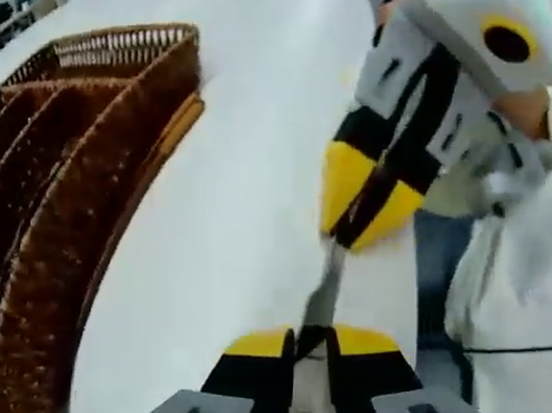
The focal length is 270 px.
Can you tell if the white table at (235, 131) is closer to the camera than the slim metal utensil at (326, 283)?

no

What is the range offset of the point at (150, 38) behind the brown wicker basket at (109, 233), in inches?

~2.6 inches

How far is the point at (385, 272) from where the picture was taken, in inches?

~5.7 inches

